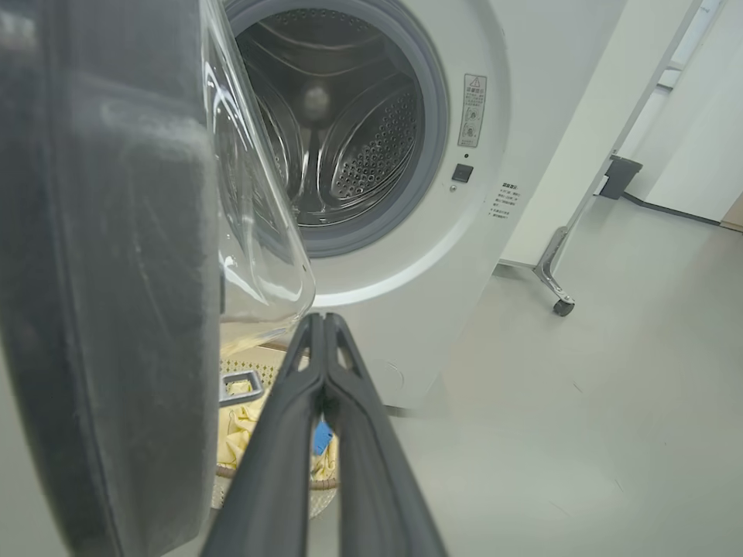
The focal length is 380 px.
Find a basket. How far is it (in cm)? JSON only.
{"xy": [262, 358], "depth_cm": 62.3}
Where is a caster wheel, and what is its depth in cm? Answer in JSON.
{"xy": [561, 308], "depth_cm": 119.7}
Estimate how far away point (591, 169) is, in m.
1.139
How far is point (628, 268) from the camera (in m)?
1.665
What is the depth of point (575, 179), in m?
1.152
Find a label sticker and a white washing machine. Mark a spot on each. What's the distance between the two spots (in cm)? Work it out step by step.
Label sticker: at (475, 82), depth: about 43.3 cm
White washing machine: at (420, 91), depth: about 43.9 cm
Gap in the image plane: about 6.3 cm
Depth gap = 43.9 - 43.3 = 0.6 cm
Straight-line distance = sqrt(gap in the image plane^2 + depth gap^2) = sqrt(6.3^2 + 0.6^2) = 6.3 cm
